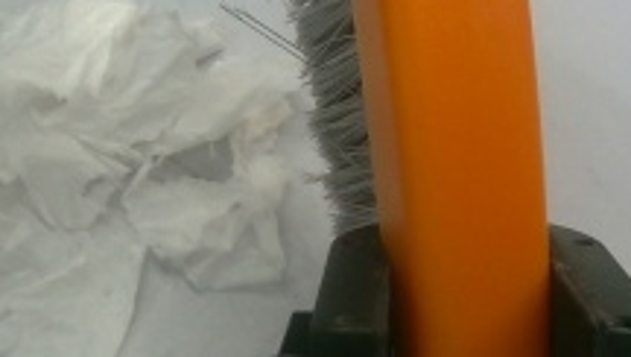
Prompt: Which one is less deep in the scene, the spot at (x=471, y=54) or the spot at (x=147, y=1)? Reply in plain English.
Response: In the comparison between the spot at (x=471, y=54) and the spot at (x=147, y=1), the closer to the camera is the spot at (x=471, y=54).

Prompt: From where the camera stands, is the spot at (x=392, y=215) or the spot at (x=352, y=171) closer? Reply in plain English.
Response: Between the spot at (x=352, y=171) and the spot at (x=392, y=215), the nearer to the camera turns out to be the spot at (x=392, y=215).

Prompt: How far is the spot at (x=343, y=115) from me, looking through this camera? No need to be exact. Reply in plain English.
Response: In this image, the depth of the spot at (x=343, y=115) is roughly 13 centimeters.

